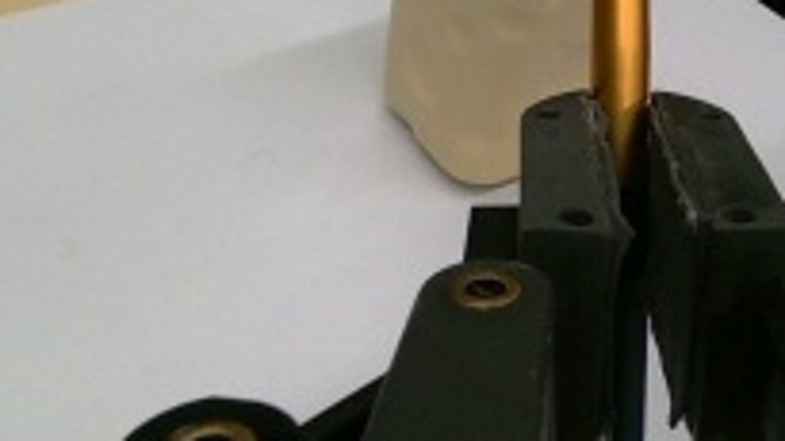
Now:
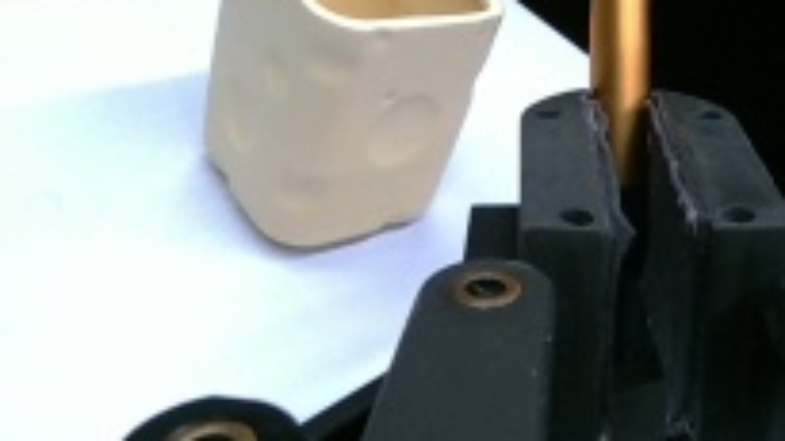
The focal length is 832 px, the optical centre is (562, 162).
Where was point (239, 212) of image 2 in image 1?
[425, 157]
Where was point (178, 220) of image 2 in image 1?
[373, 166]
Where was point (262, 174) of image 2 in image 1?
[447, 122]
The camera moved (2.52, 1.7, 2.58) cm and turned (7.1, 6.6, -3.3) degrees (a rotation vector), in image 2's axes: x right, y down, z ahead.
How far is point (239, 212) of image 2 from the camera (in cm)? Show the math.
Same point in image 1: (425, 157)
Lens distortion: small
Without the rotation = (425, 157) rotated by (-7.1, -6.6, 3.3) degrees = (320, 251)
Disparity in x = 320 − 239 = 81 px
Pixels from centre = 320 − 562 = -242 px
Depth = (focal length × move right − pixels from centre × move ahead) / disparity = (832 × 2.52 − (-242) × 2.58) / 81 = (2096.64 − (-624.36)) / 81 = 2721 / 81 = 33.6 cm
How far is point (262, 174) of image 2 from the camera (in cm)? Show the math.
Same point in image 1: (447, 122)
Lens distortion: small
Without the rotation = (447, 122) rotated by (-7.1, -6.6, 3.3) degrees = (347, 216)
Disparity in x = 347 − 262 = 85 px
Pixels from centre = 347 − 562 = -215 px
Depth = (focal length × move right − pixels from centre × move ahead) / disparity = (832 × 2.52 − (-215) × 2.58) / 85 = (2096.64 − (-554.7)) / 85 = 2651.34 / 85 = 31.2 cm
